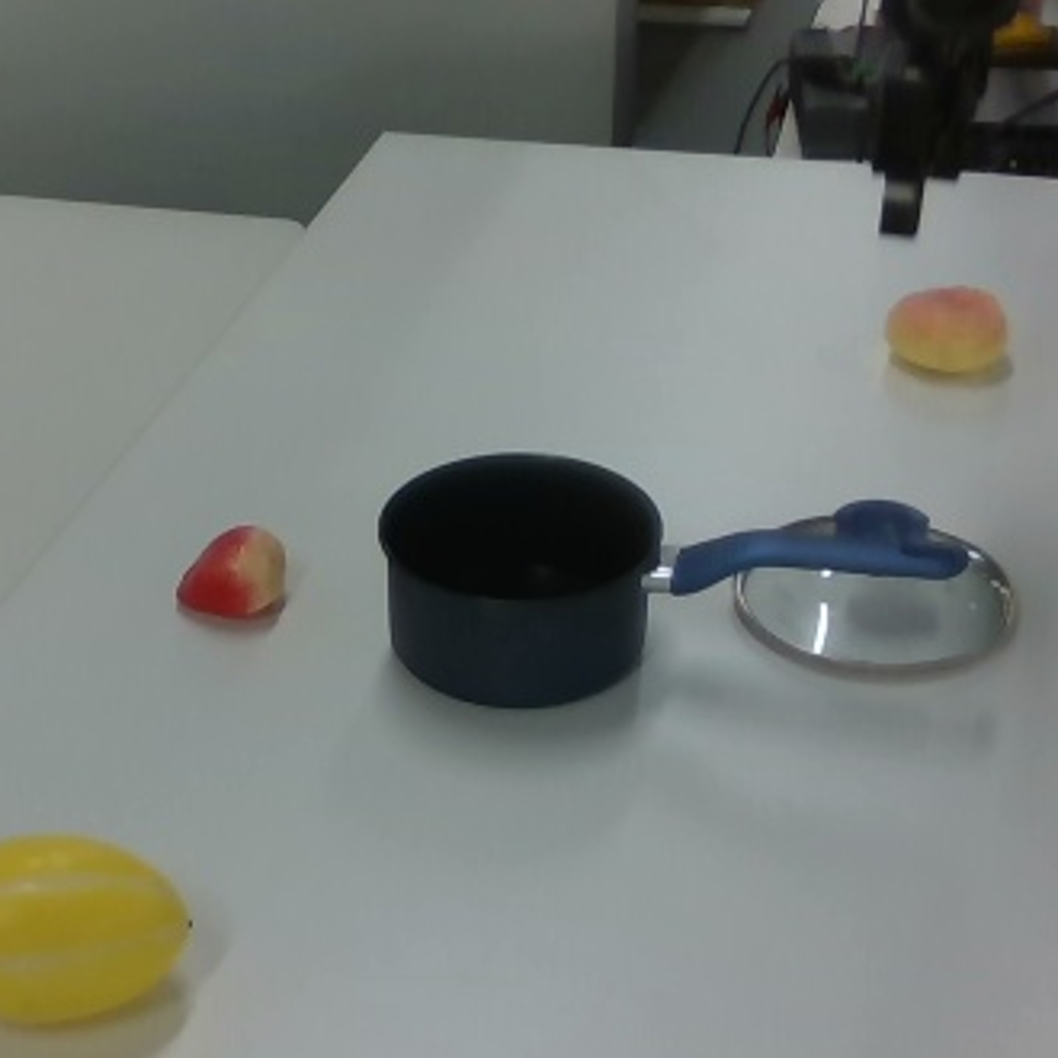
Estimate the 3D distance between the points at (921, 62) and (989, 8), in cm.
4.4
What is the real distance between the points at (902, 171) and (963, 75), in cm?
6.8
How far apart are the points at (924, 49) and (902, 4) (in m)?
0.028
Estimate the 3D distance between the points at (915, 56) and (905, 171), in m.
0.064
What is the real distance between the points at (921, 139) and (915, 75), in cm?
3.6
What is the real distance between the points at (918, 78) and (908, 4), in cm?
4.4
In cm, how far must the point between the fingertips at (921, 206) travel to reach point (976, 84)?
7.5
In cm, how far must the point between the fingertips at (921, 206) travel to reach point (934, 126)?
7.7
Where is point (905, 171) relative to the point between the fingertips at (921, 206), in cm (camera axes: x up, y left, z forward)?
0.1, 3.6, -8.2
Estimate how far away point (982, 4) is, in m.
1.075
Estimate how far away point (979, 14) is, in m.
1.078
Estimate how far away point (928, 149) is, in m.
1.115
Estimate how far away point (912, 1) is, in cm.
108.6
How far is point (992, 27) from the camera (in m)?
1.084
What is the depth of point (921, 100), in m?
1.080
